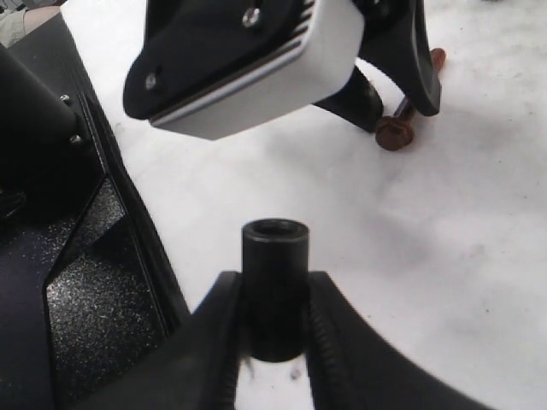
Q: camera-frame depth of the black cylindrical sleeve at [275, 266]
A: About 103 mm from the camera.
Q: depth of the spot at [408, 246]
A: About 192 mm from the camera.
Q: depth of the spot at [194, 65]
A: About 117 mm from the camera.
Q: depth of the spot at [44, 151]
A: About 326 mm from the camera.
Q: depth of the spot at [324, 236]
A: About 211 mm from the camera.
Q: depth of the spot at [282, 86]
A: About 108 mm from the camera.
